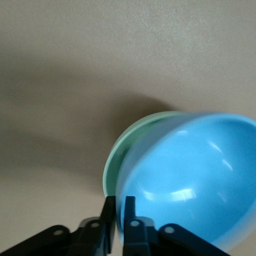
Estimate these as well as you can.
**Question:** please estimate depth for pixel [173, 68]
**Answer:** Approx. 21.9 centimetres

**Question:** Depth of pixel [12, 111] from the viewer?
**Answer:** Approx. 21.3 centimetres

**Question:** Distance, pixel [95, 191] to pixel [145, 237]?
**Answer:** Approx. 17.1 centimetres

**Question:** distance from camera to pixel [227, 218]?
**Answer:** Approx. 17.0 centimetres

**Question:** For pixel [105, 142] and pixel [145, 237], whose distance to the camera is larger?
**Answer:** Pixel [105, 142]

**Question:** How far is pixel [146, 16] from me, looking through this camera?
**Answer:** Approx. 19.7 centimetres

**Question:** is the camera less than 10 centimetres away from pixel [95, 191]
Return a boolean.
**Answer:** False

